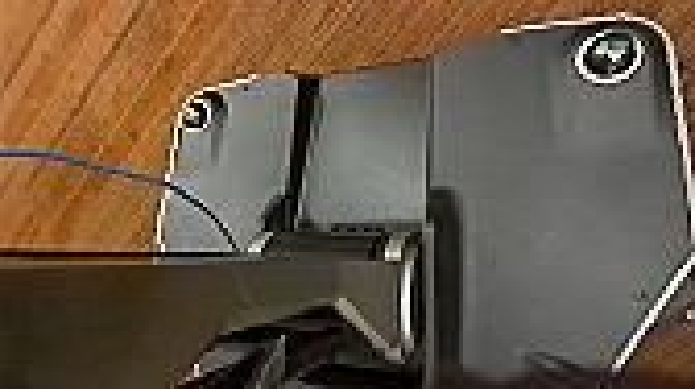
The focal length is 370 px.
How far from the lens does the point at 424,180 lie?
1.462ft

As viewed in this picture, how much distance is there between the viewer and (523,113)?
1.307 feet

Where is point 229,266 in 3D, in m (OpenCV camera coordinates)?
(-0.058, 0.036, 0.186)

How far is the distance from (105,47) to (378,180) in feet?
3.200

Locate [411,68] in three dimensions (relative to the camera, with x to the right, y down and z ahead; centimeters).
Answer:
(8.7, -16.9, 50.0)

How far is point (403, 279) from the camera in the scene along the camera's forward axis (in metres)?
0.320

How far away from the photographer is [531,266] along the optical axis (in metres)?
0.380

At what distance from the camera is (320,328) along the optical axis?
0.310 m

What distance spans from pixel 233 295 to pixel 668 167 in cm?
39.6

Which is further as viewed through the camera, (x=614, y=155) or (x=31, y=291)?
(x=614, y=155)

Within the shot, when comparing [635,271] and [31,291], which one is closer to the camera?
[31,291]

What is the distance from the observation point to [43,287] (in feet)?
0.403

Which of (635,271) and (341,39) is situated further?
(341,39)

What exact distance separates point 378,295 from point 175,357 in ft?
0.565

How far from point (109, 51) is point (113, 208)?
1.424 feet

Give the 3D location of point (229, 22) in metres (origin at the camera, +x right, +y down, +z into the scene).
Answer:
(-0.281, -0.413, 0.898)

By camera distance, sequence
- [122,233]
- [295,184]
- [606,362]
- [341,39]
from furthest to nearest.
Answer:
[122,233]
[341,39]
[295,184]
[606,362]

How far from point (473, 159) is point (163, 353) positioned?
347 millimetres

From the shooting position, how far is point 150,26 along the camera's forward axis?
97.5 cm

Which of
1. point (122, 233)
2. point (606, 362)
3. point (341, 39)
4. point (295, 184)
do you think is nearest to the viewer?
point (606, 362)

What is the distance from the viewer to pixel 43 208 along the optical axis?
1.110 metres

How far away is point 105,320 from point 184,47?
3.202 feet

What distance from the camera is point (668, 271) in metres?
0.341
